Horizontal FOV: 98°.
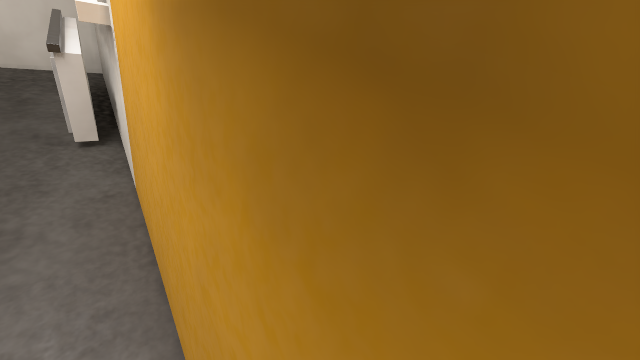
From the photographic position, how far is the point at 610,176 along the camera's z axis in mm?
90

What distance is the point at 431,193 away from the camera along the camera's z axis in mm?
141

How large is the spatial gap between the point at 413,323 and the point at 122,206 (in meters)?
2.000

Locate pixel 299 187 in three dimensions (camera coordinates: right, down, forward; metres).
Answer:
(-0.018, 0.006, 0.239)

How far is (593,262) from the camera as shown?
96 mm

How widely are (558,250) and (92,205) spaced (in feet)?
6.986

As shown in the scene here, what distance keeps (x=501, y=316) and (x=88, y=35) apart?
4.494 meters

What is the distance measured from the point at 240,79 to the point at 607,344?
1.053 ft

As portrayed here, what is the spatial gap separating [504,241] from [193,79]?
18.14 inches

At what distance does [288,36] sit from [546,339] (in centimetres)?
23.5

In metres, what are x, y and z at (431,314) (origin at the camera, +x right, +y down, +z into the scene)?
(0.061, 0.073, 0.152)

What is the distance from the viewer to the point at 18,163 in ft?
5.974

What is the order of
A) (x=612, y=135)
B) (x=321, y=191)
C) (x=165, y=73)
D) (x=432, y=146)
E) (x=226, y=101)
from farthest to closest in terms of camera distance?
1. (x=165, y=73)
2. (x=226, y=101)
3. (x=321, y=191)
4. (x=432, y=146)
5. (x=612, y=135)

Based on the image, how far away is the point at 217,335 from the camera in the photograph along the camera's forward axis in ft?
1.908

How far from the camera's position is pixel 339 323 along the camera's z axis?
0.732 feet

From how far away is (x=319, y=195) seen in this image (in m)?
0.218

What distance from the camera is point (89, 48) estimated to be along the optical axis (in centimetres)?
329.0

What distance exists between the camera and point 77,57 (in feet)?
6.008

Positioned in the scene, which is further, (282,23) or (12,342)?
(12,342)

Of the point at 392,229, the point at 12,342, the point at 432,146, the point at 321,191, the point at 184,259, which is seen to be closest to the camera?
the point at 432,146

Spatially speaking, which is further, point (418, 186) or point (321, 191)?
point (321, 191)

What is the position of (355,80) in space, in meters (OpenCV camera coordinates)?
(0.022, -0.061, 0.170)

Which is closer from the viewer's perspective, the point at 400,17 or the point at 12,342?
the point at 400,17
